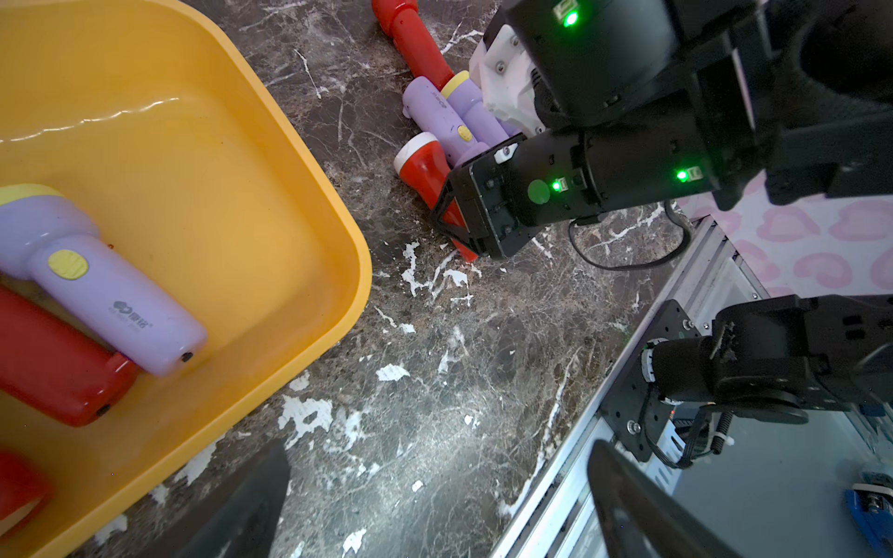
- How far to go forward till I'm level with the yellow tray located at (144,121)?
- roughly 20cm
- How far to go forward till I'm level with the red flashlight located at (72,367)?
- roughly 6cm
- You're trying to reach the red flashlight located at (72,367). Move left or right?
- left
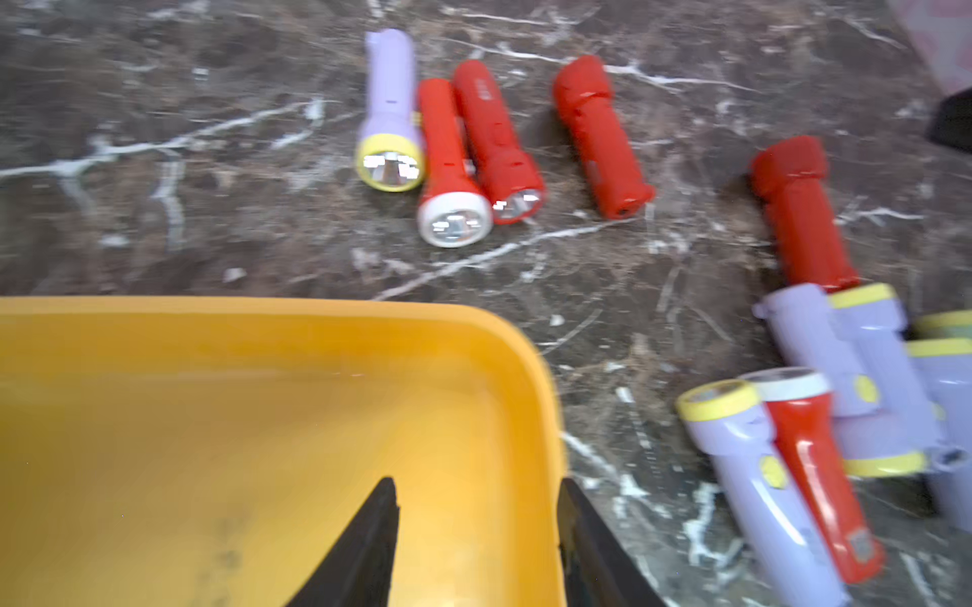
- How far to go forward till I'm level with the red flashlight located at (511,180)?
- roughly 18cm
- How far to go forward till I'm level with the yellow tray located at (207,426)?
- roughly 9cm
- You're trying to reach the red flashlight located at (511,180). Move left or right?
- right
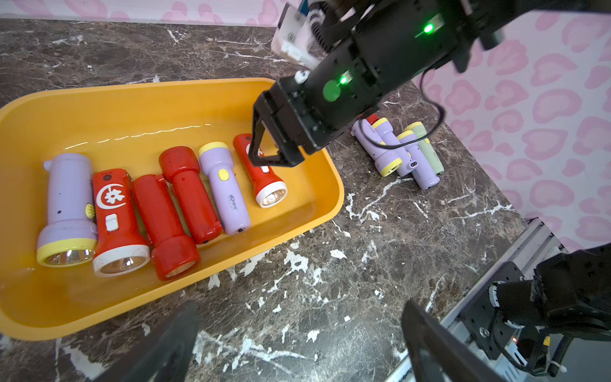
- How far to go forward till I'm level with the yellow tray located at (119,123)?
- roughly 24cm
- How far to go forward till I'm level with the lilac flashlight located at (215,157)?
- roughly 22cm
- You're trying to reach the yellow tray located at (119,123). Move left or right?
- left
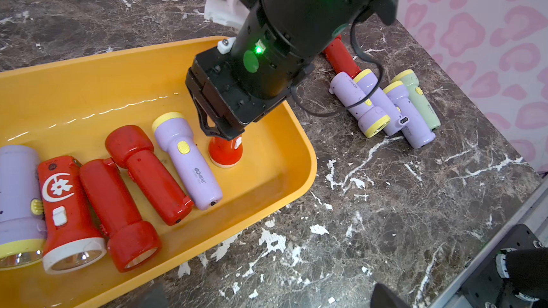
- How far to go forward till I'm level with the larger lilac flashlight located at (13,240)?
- roughly 8cm
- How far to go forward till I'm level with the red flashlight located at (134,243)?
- roughly 10cm
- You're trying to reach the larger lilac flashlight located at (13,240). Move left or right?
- left
